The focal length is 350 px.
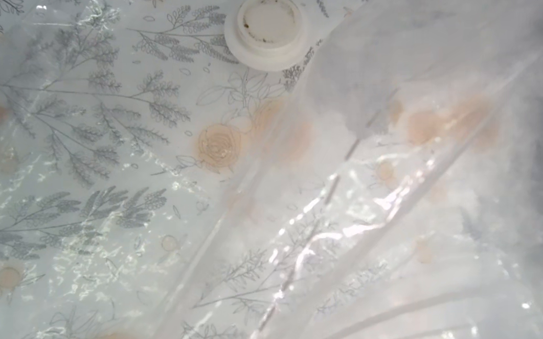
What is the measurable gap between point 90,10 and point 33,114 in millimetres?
70

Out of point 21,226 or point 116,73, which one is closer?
point 21,226

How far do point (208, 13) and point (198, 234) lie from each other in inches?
5.36

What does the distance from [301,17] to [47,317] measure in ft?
0.786

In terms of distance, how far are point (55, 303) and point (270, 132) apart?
0.164 meters

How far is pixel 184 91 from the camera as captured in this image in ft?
0.768

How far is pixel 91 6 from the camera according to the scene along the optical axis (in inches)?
9.16

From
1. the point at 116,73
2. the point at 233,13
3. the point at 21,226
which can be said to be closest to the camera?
the point at 21,226

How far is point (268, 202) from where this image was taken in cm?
23.1

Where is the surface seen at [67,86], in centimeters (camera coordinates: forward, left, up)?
(22.1, 12.4, 4.6)

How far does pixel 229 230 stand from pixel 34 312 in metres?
0.121

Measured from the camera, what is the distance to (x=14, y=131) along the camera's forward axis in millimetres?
210

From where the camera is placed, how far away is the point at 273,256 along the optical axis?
0.739 feet

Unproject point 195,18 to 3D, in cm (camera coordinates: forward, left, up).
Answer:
(24.4, 5.0, 9.0)

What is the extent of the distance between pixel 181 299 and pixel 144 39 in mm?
155

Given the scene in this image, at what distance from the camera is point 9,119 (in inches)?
8.29

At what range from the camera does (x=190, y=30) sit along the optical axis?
0.795 ft

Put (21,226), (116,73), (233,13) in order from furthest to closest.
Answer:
(233,13), (116,73), (21,226)

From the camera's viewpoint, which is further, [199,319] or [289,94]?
[289,94]

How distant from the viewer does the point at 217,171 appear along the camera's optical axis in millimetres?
228

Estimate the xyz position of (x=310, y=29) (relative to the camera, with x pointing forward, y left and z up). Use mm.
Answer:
(259, -27, 88)

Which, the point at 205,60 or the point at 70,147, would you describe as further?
the point at 205,60

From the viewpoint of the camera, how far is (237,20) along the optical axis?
25.0 cm
